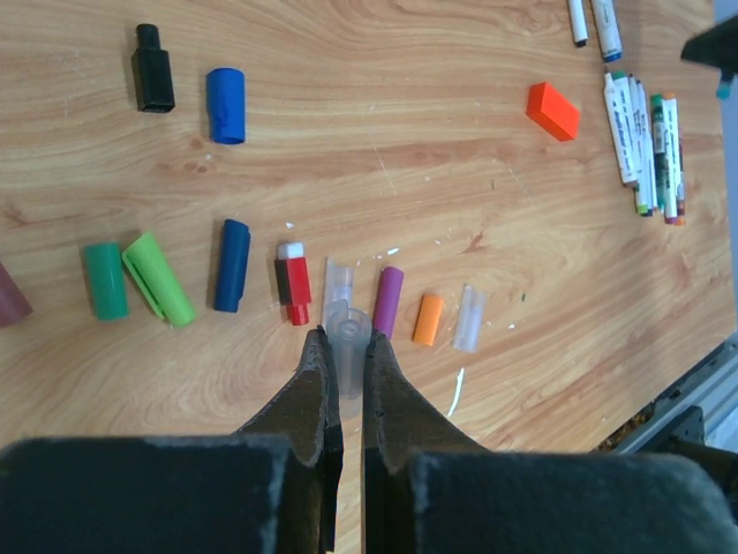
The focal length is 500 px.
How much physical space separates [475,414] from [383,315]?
0.115 meters

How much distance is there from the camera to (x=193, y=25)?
223 millimetres

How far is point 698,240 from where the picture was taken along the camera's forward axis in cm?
59.0

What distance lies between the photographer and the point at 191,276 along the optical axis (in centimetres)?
22.3

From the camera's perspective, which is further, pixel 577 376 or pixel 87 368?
pixel 577 376

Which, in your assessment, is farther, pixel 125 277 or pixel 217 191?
pixel 217 191

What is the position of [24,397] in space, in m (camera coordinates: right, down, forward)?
(-0.130, 0.045, 0.183)

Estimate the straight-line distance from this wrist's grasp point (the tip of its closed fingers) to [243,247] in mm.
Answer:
99

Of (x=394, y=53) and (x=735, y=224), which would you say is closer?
(x=394, y=53)

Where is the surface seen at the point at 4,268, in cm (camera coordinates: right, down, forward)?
(-13.2, -0.3, 17.6)

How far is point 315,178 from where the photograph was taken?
263mm

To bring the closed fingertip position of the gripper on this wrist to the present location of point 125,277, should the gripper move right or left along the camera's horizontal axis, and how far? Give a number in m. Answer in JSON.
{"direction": "left", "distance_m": 0.097}

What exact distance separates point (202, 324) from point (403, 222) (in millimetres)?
134

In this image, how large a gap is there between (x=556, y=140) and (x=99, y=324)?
1.167 ft

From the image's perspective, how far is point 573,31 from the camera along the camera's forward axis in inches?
16.52

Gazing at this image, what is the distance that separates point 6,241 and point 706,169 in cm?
70.0

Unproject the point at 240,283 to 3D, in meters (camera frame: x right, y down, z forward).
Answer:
(-0.059, 0.003, 0.227)

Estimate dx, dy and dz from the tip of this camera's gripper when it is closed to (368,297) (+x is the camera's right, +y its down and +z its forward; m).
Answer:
(0.004, -0.007, 0.136)

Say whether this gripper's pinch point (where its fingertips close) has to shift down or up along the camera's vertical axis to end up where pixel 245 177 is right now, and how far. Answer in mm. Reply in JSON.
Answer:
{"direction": "up", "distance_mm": 67}

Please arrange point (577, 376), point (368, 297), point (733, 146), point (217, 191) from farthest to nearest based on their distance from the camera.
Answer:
point (733, 146), point (577, 376), point (368, 297), point (217, 191)

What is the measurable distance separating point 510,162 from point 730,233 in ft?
1.670

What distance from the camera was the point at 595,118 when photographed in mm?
443

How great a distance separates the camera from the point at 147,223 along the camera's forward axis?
211 mm

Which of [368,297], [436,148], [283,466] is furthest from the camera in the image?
[436,148]

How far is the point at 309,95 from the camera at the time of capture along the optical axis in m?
0.261

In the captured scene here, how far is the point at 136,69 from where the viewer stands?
203 millimetres

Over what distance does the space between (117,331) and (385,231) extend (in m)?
0.153
